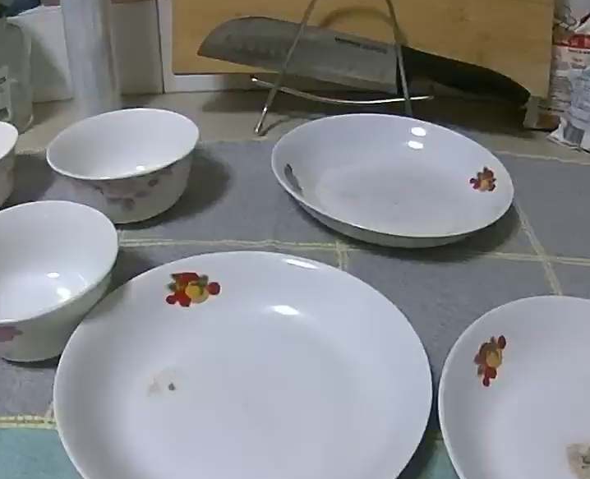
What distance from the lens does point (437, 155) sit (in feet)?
1.654

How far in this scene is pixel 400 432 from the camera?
0.870 feet

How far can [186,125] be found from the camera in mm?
448

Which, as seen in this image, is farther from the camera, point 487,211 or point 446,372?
point 487,211

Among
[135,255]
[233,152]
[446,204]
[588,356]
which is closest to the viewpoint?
[588,356]

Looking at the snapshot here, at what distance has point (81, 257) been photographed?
0.354 m

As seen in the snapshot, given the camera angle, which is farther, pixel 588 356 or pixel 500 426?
pixel 588 356

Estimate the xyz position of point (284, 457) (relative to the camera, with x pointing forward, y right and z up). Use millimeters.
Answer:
(274, -4, -101)

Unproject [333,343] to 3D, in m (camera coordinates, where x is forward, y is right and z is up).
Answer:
(0.331, 0.021, -0.056)

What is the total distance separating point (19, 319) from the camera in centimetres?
27.8

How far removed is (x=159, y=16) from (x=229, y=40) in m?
0.121

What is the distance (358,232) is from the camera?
1.310 ft

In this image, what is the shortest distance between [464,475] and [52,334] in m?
0.214

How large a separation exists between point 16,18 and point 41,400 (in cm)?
45.2

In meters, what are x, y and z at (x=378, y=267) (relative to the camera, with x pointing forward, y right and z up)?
(0.404, 0.055, -0.018)

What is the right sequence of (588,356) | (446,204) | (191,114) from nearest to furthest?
(588,356)
(446,204)
(191,114)

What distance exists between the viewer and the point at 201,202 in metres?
0.461

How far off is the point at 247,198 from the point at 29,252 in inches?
6.77

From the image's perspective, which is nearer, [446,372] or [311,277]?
[446,372]

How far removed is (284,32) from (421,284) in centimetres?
26.4

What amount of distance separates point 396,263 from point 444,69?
0.714 feet

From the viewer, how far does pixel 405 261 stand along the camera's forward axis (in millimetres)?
411

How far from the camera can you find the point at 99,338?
0.305 meters
